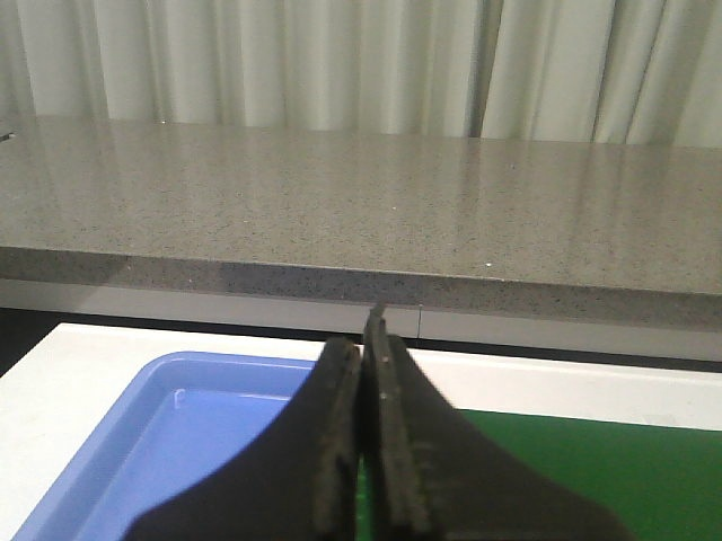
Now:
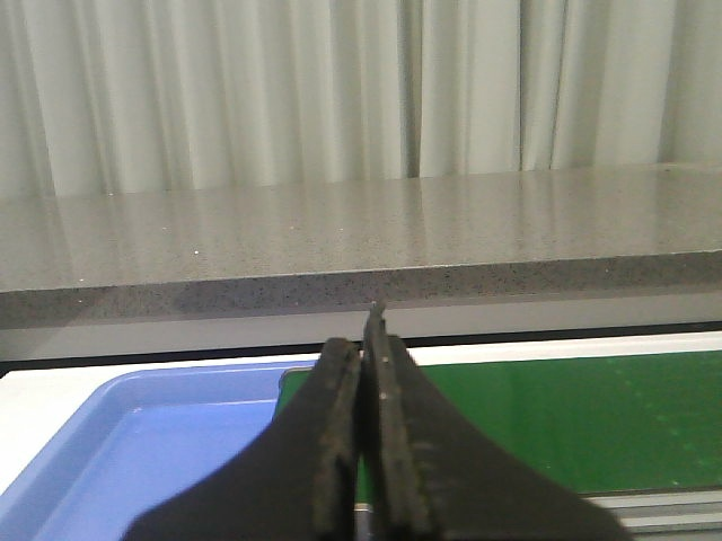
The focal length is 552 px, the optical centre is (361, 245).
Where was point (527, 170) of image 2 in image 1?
[600, 143]
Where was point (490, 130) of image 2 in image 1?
[566, 94]
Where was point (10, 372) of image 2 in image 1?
[59, 325]
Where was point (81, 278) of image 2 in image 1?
[132, 243]
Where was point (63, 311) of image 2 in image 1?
[113, 275]
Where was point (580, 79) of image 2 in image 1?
[677, 47]
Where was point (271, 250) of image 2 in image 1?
[321, 229]
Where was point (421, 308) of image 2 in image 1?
[469, 316]
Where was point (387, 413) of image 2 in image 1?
on the gripper
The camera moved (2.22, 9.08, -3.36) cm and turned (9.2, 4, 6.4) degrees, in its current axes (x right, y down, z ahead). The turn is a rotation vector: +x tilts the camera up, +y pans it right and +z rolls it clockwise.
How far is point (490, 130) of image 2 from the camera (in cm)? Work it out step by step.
In image 1: (566, 94)
Lens distortion: small
With the camera's turn undone = (566, 94) rotated by (-9.2, -4, -6.4) degrees = (505, 170)
Shift in y = 170 - 130 = 40 px
Pixels from centre = 170 - 245 = -75 px
Depth = (focal length × move down - pixels from centre × move ahead) / shift = (552 × 9.08 - (-75) × (-3.36)) / 40 = (5012.16 - 252) / 40 = 4760.16 / 40 = 119.0 cm
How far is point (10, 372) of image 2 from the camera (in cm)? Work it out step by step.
In image 1: (59, 325)
Lens distortion: small
With the camera's turn undone = (59, 325) rotated by (-9.2, -4, -6.4) degrees = (9, 463)
Shift in y = 463 - 372 = 91 px
Pixels from centre = 463 - 245 = 218 px
Depth = (focal length × move down - pixels from centre × move ahead) / shift = (552 × 9.08 - 218 × (-3.36)) / 91 = (5012.16 - (-732.48)) / 91 = 5744.64 / 91 = 63.1 cm
